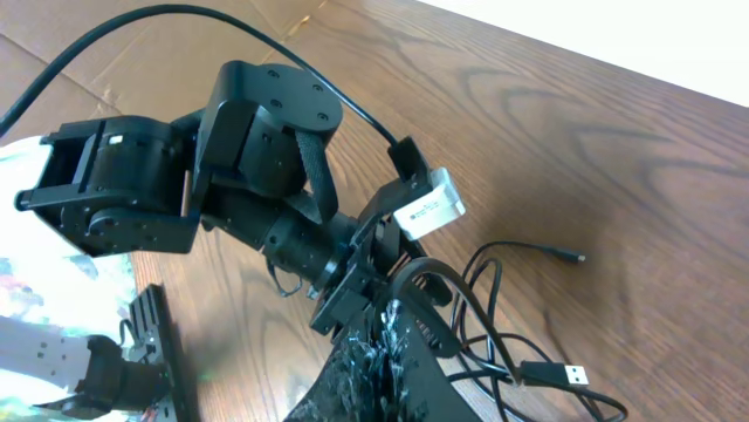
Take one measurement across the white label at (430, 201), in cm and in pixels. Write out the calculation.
Actual span ≈ 4.2 cm
Edges: (396, 220), (455, 189)
Span in pixels = √((455 − 396)² + (220 − 189)²) = 67 px
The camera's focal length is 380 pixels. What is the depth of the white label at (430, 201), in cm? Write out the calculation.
Depth = focal length × actual span / span in pixels = 380 × 4.2 / 67 = 23.8 cm
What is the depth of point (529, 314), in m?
0.389
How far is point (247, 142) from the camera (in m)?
0.211
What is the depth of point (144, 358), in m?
0.592
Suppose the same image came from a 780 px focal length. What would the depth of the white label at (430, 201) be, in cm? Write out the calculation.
Depth = focal length × actual span / span in pixels = 780 × 4.2 / 67 = 48.9 cm
